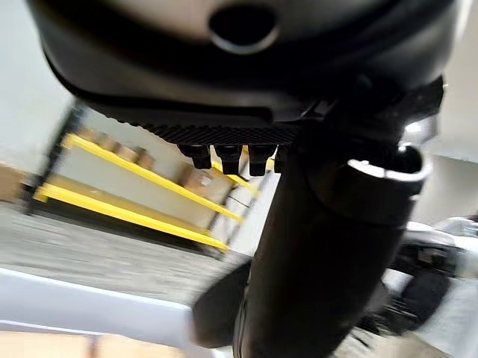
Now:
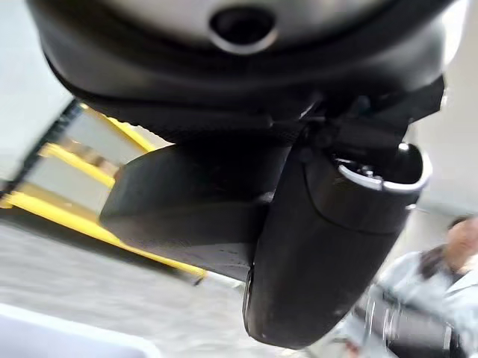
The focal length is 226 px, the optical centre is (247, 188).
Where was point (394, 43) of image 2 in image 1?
on the gripper
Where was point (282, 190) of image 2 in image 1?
moved
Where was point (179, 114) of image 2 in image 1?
on the gripper
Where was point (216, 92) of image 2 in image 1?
on the gripper
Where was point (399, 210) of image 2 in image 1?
on the gripper
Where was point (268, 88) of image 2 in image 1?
on the gripper
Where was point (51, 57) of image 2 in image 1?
on the gripper
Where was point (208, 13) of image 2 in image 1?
on the gripper
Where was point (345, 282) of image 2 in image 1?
on the gripper
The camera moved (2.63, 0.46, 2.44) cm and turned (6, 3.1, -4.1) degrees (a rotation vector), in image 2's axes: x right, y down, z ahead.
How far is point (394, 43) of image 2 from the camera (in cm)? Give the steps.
Match in image 1: it moves with the camera, so can't triangulate
Depth ≈ 4.6 cm
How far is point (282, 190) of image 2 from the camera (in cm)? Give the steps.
Match in image 1: it moved, so can't triangulate
Depth ≈ 8.0 cm
